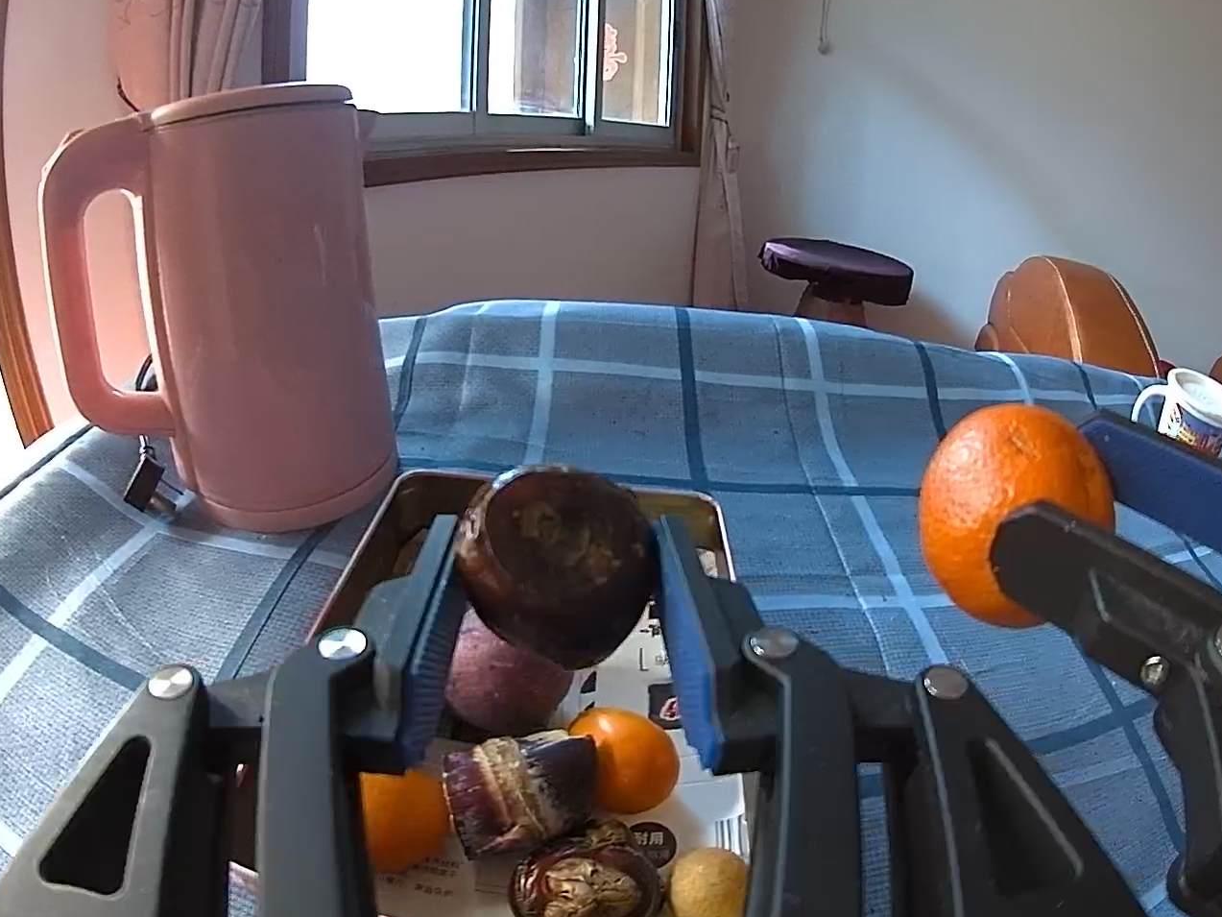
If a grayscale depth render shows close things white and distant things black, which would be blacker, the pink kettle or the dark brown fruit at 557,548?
the pink kettle

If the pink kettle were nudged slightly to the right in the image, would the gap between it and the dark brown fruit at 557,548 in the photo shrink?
yes

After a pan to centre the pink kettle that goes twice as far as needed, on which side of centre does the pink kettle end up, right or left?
right

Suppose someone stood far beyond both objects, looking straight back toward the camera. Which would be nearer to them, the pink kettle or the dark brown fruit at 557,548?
the pink kettle

